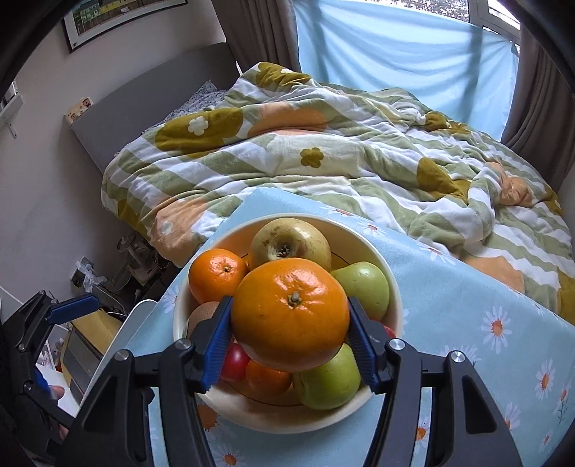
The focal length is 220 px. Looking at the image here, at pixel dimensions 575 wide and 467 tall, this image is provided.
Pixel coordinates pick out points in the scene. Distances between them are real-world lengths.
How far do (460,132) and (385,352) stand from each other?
0.996 m

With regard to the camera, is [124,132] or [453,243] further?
[124,132]

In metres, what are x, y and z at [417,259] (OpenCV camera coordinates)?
(0.141, 0.016, 0.211)

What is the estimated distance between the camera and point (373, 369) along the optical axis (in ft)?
0.219

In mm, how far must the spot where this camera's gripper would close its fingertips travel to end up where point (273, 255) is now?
49

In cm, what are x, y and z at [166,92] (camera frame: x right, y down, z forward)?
(-64.2, -80.4, 82.2)

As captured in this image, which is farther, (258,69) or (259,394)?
(258,69)

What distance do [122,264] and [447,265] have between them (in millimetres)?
1434

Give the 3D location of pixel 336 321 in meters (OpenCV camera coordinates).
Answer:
(0.021, 0.032, 0.088)

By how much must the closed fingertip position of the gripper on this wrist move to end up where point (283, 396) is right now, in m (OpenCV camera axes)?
(-0.005, 0.088, 0.023)

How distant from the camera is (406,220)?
0.442 m

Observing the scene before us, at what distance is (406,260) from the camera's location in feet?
0.697

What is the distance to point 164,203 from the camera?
2.011 feet

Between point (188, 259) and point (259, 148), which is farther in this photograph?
point (259, 148)

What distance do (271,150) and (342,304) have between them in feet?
1.956

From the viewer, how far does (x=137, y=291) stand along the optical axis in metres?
1.058

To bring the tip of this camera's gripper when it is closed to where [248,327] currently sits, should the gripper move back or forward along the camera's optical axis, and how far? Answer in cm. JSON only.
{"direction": "back", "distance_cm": 4.1}

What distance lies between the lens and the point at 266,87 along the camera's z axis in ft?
2.448

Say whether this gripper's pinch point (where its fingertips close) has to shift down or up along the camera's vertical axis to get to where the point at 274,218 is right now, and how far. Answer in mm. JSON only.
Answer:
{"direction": "up", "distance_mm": 64}

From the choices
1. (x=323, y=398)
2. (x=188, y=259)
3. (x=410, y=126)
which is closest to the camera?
(x=323, y=398)

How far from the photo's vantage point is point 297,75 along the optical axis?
0.692 metres

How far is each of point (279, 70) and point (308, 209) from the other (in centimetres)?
84.9

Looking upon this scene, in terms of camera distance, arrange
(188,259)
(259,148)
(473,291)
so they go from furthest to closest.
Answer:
(259,148) → (188,259) → (473,291)

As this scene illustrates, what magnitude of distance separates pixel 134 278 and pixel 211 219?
0.940 m

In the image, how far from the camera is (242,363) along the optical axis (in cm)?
15.5

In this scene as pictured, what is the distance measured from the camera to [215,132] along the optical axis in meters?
0.665

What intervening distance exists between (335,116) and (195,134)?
493 mm
